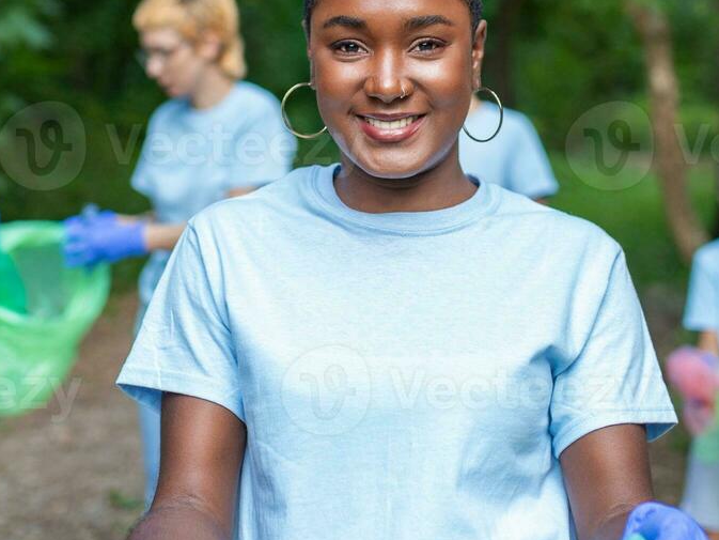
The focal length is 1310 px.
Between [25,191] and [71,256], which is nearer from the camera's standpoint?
[71,256]

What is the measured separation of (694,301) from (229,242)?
7.64ft

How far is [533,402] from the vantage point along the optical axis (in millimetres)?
1504

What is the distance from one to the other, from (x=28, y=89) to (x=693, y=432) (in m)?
7.35

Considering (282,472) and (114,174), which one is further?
(114,174)

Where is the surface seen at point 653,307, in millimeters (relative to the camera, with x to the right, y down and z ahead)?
(1820, 230, 8077)

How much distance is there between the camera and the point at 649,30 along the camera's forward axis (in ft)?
18.3

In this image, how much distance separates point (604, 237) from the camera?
1566mm

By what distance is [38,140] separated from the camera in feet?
34.4

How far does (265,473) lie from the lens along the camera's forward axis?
5.04ft

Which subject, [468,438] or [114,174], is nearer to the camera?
[468,438]

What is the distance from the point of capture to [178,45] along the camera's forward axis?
3199mm

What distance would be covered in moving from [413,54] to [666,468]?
4.06m

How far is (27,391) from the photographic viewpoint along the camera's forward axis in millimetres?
3359

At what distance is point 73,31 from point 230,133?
9938 millimetres

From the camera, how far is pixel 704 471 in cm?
363

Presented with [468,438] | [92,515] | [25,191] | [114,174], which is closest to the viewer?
[468,438]

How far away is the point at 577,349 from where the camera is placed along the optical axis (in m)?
1.51

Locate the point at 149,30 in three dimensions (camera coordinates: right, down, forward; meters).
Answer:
(-0.52, -0.59, 3.22)

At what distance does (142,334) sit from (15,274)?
79.6 inches

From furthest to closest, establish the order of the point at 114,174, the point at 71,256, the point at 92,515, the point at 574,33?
the point at 574,33
the point at 114,174
the point at 92,515
the point at 71,256

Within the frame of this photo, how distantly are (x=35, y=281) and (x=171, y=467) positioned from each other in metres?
2.18

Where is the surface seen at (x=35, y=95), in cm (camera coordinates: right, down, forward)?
(-257, -139, 1040)
